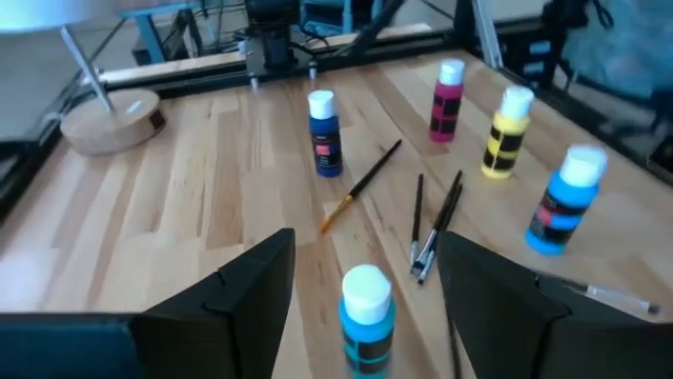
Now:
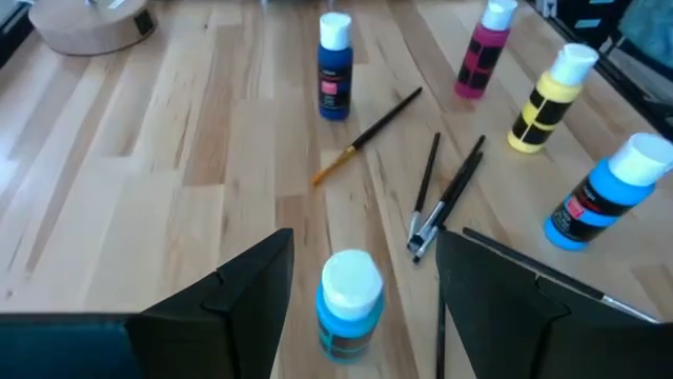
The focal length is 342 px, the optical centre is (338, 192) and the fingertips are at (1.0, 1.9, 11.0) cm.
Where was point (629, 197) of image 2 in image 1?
[582, 198]
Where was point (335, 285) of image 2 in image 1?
[353, 291]
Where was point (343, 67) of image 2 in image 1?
[332, 132]
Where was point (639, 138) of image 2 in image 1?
[575, 149]
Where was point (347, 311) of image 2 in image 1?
[366, 313]
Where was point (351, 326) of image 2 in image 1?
[372, 329]
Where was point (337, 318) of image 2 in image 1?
[359, 324]
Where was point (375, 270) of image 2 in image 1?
[382, 277]
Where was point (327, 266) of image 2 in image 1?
[344, 280]
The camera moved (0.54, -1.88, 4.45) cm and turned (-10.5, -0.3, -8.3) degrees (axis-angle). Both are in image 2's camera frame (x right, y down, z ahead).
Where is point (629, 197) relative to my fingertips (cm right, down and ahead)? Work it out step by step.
Same point in image 1: (582, 198)
Lens distortion: small
Corrected for the turn = (582, 198) rotated by (10.5, 0.3, 8.3) degrees = (587, 171)
Disparity in x = 587 − 629 = -42 px
Pixels from centre = 587 − 338 = 249 px
Depth = (focal length × move right − pixels from centre × move ahead) / disparity = (342 × 0.54 − 249 × 4.45) / (-42) = (184.68 − 1108.05) / (-42) = -923.37 / (-42) = 22.0 cm
Right of the camera ≈ 19.0 cm
Down from the camera ≈ 0.3 cm
From the fingertips = (right, down, depth) − fingertips = (19.0, 0.3, 22.0) − (1.0, 1.9, 11.0) = (18.0, -1.6, 11.0) cm
Between the fingers? no
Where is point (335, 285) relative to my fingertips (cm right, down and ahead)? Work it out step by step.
Same point in image 1: (353, 291)
Lens distortion: small
Corrected for the turn = (353, 291) rotated by (10.5, 0.3, 8.3) degrees = (345, 227)
Disparity in y = 227 − 285 = -58 px
Pixels from centre = 227 − 192 = 35 px
Depth = (focal length × move down − pixels from centre × move ahead) / disparity = (342 × (-1.88) − 35 × 4.45) / (-58) = (-642.96 − 155.75) / (-58) = -798.71 / (-58) = 13.8 cm
Right of the camera = (x − centre x) × depth / focal length = (335 − 338) × 13.8 / 342 = -0.1 cm
Down from the camera = (y − centre y) × depth / focal length = (285 − 192) × 13.8 / 342 = 3.8 cm
From the fingertips = (right, down, depth) − fingertips = (-0.1, 3.8, 13.8) − (1.0, 1.9, 11.0) = (-1.1, 1.9, 2.8) cm
Between the fingers? no
